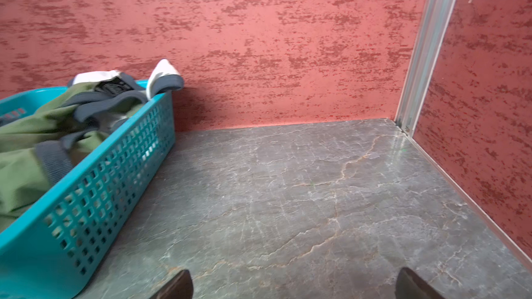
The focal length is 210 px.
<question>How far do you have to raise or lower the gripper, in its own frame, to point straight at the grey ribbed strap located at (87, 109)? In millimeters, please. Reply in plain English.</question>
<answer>The gripper's vertical error to the grey ribbed strap located at (87, 109), expressed in its own frame, is 22 mm up.</answer>
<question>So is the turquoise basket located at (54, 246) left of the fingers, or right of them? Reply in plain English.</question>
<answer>Relative to my fingers, the turquoise basket located at (54, 246) is on my left.</answer>
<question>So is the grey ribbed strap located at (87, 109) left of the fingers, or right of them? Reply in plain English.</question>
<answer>Relative to my fingers, the grey ribbed strap located at (87, 109) is on my left.</answer>
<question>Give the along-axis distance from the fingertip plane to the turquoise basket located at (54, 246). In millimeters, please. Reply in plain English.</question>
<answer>The forward offset of the turquoise basket located at (54, 246) from the gripper's fingertips along the gripper's pointing direction is 62 mm.</answer>
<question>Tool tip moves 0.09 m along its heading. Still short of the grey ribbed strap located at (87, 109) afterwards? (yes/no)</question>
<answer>yes</answer>
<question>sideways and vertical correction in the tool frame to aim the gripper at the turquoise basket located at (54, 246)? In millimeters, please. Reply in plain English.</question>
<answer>In the tool frame, pointing the fingers straight at the turquoise basket located at (54, 246) calls for a shift of 190 mm left and 44 mm down.</answer>
